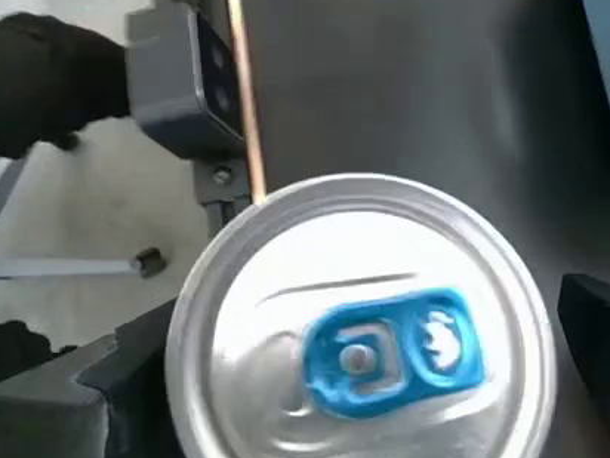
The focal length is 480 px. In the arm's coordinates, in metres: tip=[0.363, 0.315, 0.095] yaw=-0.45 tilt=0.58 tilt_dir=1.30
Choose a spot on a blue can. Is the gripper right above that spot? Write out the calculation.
Blue can: at (362, 341)
Where the gripper would land: (402, 295)
Error right in the image: about -0.005 m
Error up in the image: about -0.008 m
Image right, in the arm's axes = (cos(yaw), sin(yaw)) = (cos(-0.45), sin(-0.45)) = (0.900, -0.435)
Image up, in the arm's axes = (-sin(yaw), cos(yaw)) = (0.435, 0.900)
Move = error right * image right + error up * image up = -0.005 * (0.900, -0.435) + (-0.008) * (0.435, 0.900) = (-0.008, -0.005) m
Goal = tip + move = (0.363, 0.315) + (-0.008, -0.005) = (0.355, 0.310) m
Distance to move = sqrt((-0.008)^2 + (-0.005)^2) = 0.009 m
Lined up (within 0.02 m)? 0.009 < 0.02, so yes
